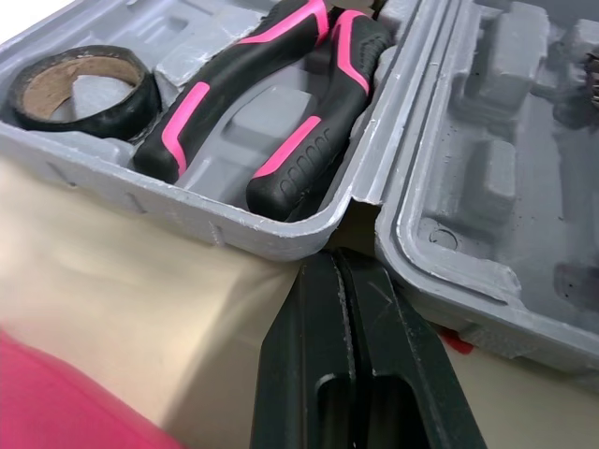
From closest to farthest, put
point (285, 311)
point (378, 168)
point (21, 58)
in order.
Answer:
point (285, 311) → point (378, 168) → point (21, 58)

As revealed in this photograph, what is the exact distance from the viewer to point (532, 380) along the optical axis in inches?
3.27

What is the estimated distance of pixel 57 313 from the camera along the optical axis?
0.301 ft

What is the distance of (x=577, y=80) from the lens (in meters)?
0.132

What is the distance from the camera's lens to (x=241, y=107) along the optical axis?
0.390 ft

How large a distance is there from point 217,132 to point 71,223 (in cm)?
5.1

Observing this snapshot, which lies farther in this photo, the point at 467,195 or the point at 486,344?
the point at 467,195

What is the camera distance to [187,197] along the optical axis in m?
0.082

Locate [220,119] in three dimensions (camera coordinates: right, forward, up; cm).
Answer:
(-2.5, 11.6, 3.4)

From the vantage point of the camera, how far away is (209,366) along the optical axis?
0.279ft

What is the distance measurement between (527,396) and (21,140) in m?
0.136

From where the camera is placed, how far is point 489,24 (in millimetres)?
149

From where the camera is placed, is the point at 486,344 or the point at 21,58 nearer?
the point at 486,344

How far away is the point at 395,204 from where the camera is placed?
0.085m

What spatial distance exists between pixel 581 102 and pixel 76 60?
17.2cm

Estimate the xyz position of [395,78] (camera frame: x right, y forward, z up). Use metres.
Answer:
(0.029, 0.113, 0.046)

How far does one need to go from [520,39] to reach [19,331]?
18.6 centimetres

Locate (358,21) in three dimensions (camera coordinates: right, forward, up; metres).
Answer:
(0.021, 0.129, 0.073)

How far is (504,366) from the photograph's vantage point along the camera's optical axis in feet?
0.278

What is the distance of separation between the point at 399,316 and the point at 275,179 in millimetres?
43

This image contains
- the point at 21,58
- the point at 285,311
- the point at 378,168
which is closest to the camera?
the point at 285,311

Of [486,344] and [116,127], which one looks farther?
[116,127]

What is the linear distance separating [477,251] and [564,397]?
38mm
